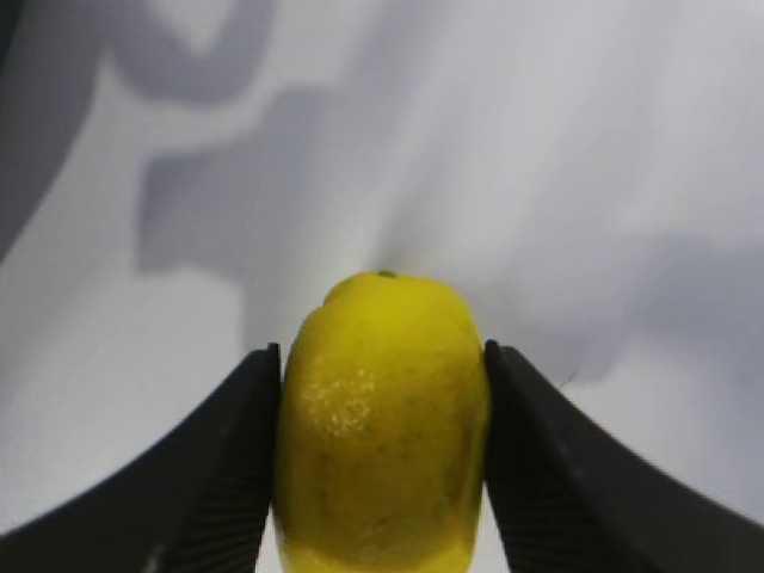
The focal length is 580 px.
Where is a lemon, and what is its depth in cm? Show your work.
Location: (383, 418)
Edges: (279, 420), (486, 426)
Apparent size = sqrt((486 - 279)^2 + (426 - 420)^2) = 207 px
Actual size: about 3.7 cm
Distance = focal length * actual size / apparent size = 580 * 3.7 / 207 = 10.4 cm
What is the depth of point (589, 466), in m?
0.076
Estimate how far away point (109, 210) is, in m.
0.158
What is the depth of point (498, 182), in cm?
15.1
